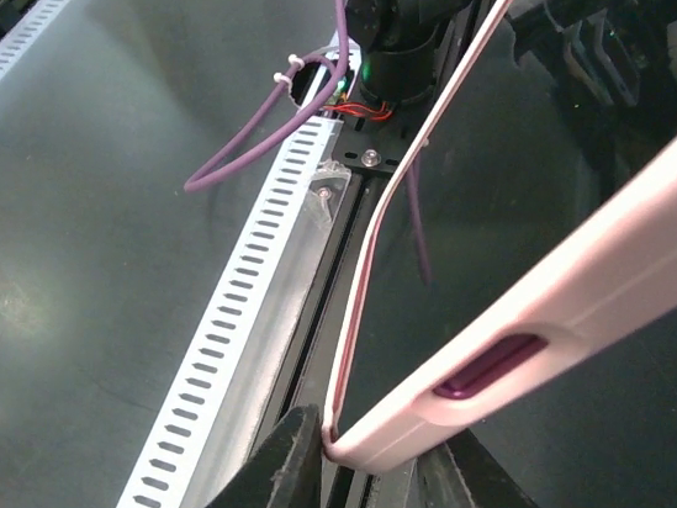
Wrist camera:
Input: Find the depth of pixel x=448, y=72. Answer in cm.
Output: 45 cm.
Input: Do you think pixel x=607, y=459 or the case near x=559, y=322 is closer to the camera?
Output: The case near x=559, y=322.
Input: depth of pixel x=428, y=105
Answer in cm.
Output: 42 cm.
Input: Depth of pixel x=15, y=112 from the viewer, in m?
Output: 0.50 m.
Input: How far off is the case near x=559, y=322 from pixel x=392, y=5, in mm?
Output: 330 mm.
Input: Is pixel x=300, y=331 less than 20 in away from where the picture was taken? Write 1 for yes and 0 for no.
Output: 1
